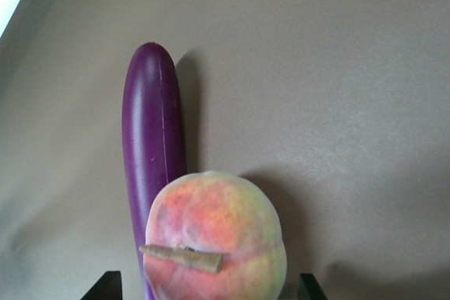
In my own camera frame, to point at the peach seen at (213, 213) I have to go up.
